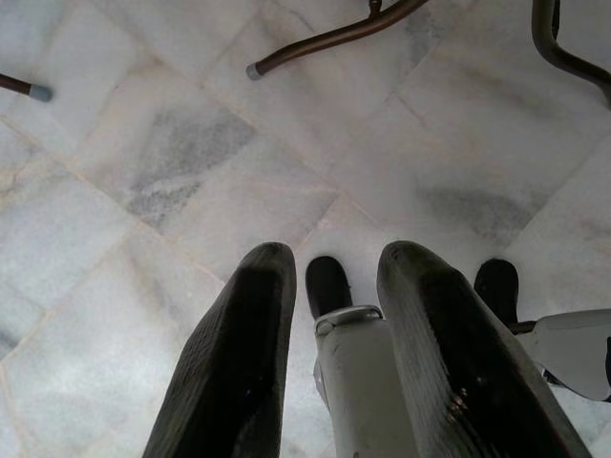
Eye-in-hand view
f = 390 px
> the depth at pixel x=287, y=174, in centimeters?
68.6 cm
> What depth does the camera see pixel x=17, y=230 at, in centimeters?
69.2 cm
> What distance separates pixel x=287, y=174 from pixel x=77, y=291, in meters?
0.428 m
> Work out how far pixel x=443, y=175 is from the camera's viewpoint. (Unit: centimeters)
68.2 cm
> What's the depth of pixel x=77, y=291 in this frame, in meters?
0.684 m
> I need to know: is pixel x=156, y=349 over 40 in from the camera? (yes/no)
No
